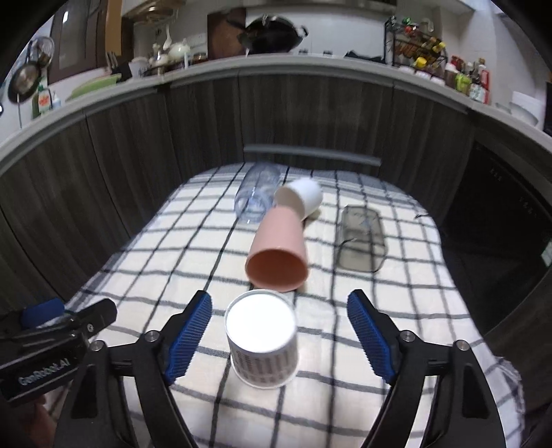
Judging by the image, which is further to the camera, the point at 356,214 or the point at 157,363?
the point at 356,214

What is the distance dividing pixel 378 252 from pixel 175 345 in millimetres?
323

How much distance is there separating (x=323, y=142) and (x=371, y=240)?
660 mm

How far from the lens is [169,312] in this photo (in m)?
0.235

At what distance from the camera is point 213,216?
38.6 cm

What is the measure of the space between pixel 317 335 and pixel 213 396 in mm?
134

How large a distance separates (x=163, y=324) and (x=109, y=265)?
0.175 meters

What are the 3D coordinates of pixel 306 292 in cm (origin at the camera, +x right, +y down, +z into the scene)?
(3.5, 7.0, 26.6)

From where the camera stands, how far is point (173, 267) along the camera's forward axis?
0.954 ft

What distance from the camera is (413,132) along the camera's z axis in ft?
2.127

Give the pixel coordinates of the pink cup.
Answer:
(278, 253)

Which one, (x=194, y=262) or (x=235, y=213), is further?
(x=235, y=213)

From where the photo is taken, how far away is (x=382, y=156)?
2.507 ft

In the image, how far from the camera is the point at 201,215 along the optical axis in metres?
0.390

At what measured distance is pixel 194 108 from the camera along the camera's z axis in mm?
766

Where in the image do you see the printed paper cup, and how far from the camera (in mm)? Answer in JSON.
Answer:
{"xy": [261, 339], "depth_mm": 129}

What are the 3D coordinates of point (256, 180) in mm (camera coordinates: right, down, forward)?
(-40, -101, 366)

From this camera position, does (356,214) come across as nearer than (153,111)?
Yes

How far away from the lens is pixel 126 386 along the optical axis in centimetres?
14.5
